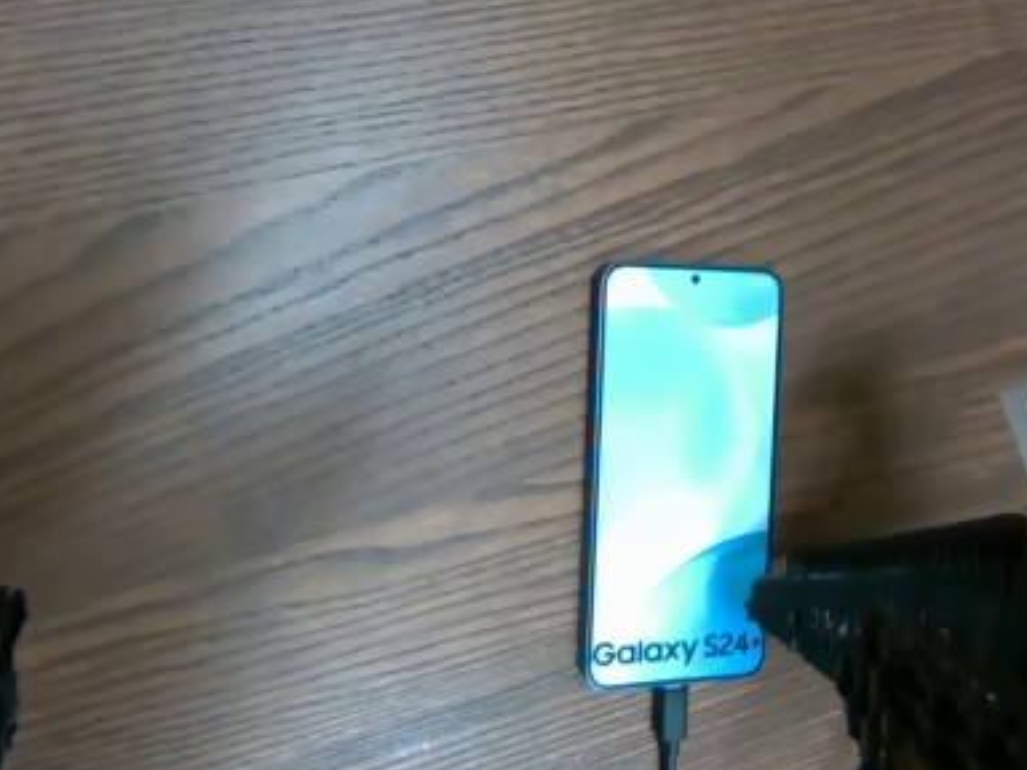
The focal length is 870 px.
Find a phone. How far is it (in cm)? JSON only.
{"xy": [686, 316], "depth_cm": 32.1}
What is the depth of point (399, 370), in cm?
30.3
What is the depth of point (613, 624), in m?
0.320
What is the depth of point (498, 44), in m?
0.307
